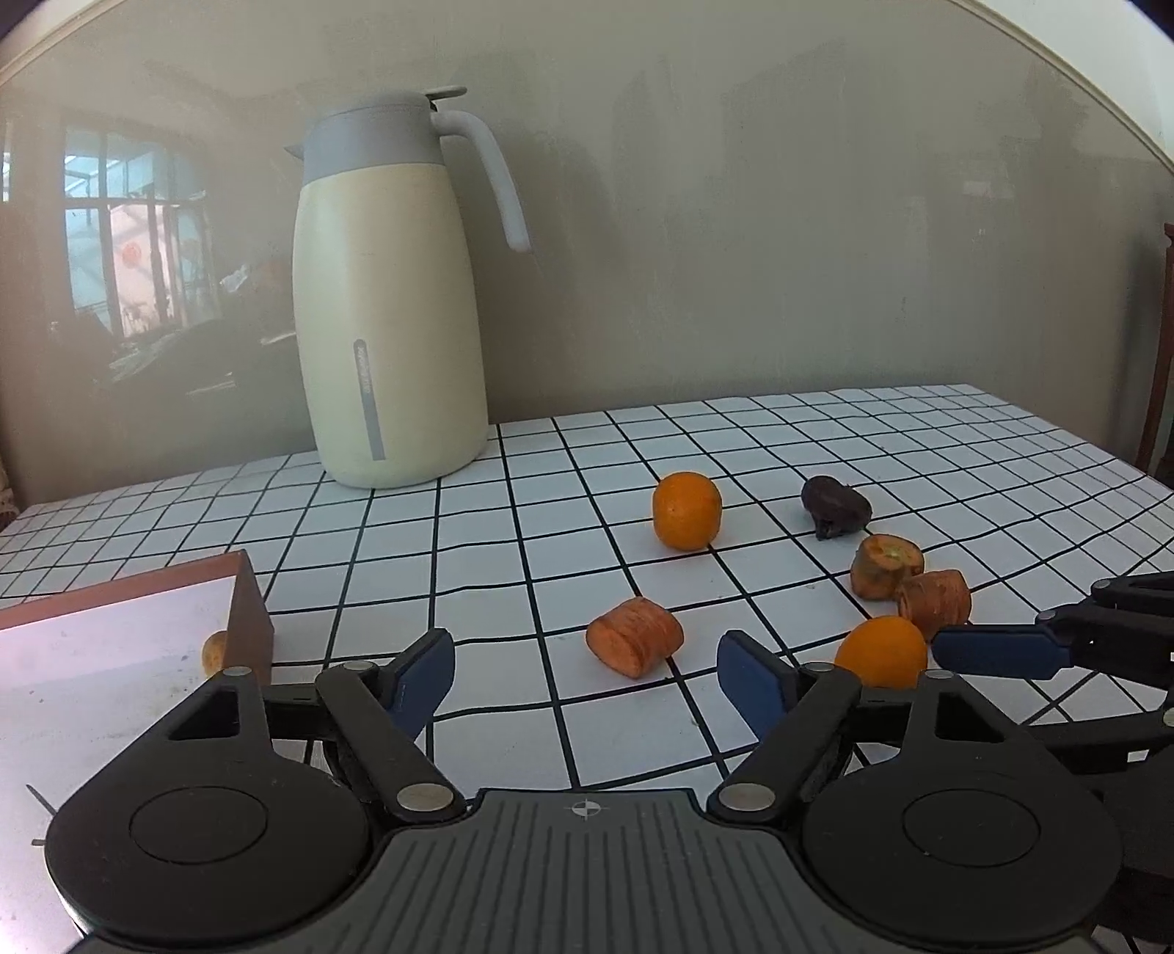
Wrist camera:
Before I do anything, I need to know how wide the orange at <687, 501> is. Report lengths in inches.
1.3 inches
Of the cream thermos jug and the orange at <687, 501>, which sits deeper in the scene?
The cream thermos jug
